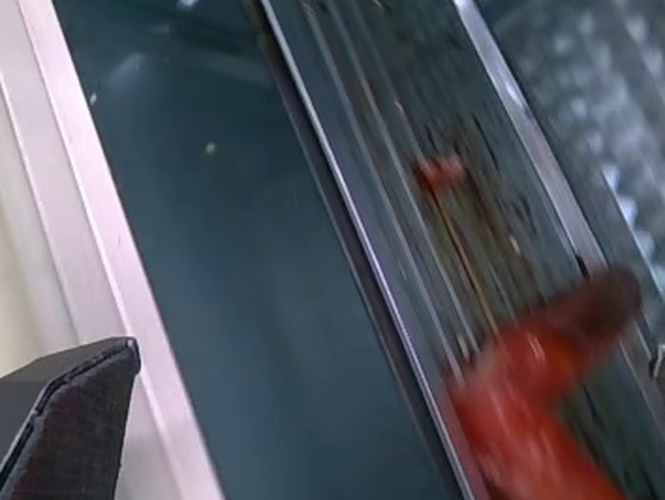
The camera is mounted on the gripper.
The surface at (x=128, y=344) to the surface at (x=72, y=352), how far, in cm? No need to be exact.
1 centimetre
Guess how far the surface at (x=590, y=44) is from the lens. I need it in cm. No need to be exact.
34 centimetres
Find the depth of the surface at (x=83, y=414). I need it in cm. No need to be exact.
8 centimetres
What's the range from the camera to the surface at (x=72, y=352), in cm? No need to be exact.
9 centimetres
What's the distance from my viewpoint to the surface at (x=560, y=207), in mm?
331 millimetres
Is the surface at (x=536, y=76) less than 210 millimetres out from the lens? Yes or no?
no
